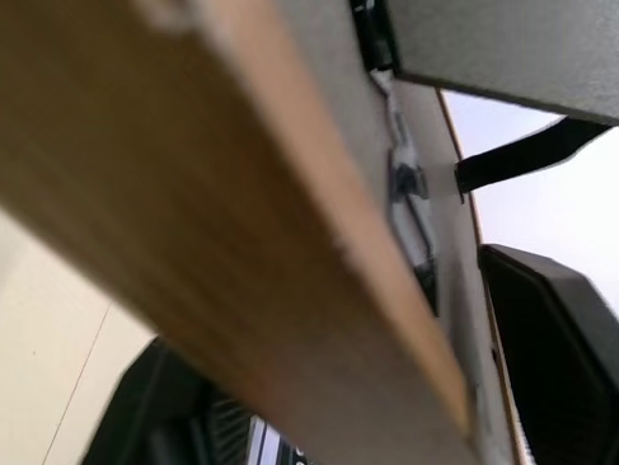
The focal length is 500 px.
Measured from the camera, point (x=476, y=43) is 6.1 centimetres away.
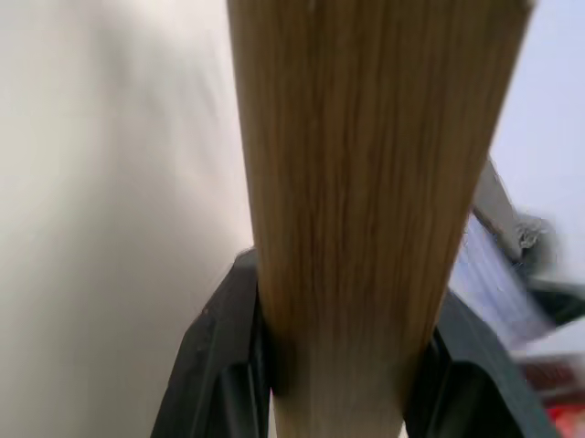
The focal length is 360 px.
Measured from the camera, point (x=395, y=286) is 5.3 centimetres away.
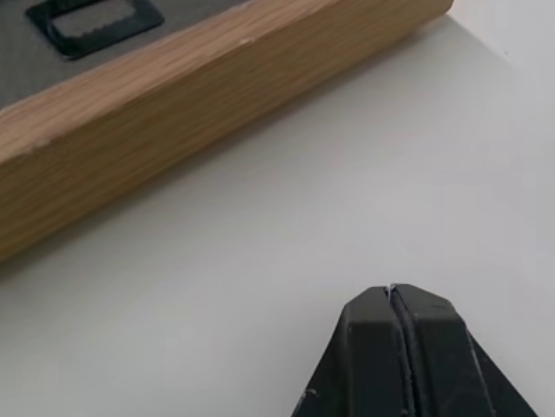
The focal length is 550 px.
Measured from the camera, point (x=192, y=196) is 12.7 centimetres away.
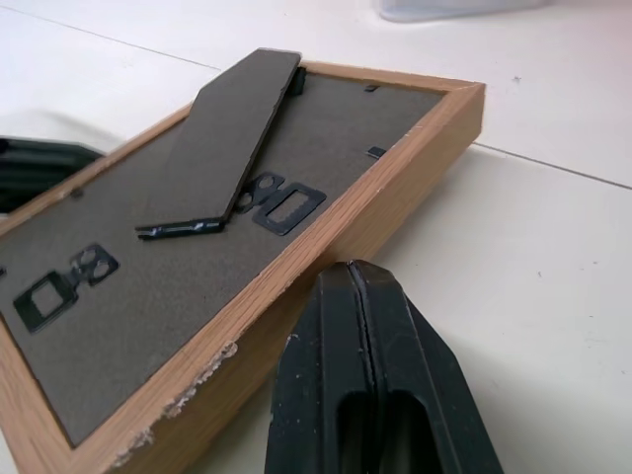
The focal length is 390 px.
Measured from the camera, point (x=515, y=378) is 9.7 centimetres away.
